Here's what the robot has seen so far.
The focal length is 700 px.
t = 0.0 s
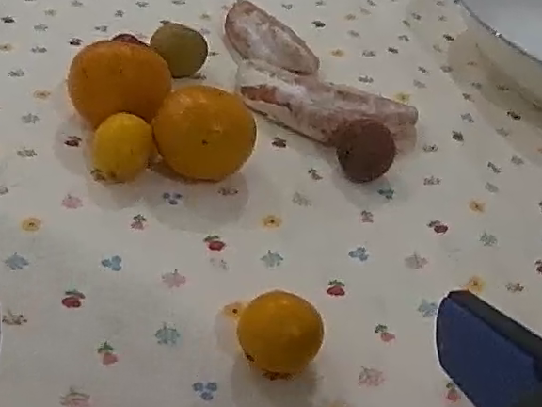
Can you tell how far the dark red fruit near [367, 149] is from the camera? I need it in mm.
288 mm
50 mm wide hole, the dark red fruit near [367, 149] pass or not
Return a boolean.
true
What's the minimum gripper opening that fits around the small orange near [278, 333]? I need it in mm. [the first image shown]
26 mm
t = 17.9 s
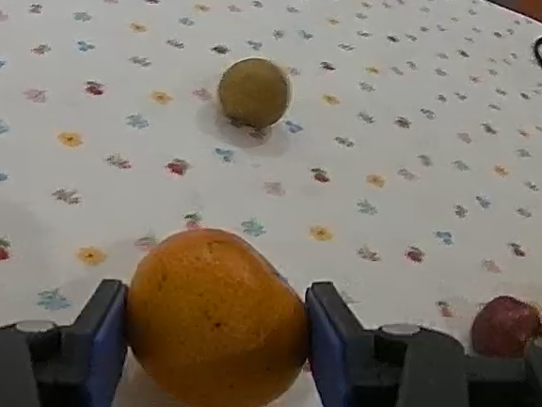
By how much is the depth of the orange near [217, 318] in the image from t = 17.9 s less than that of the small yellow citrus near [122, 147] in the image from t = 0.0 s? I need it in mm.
134 mm
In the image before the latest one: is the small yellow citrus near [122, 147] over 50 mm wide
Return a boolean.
false
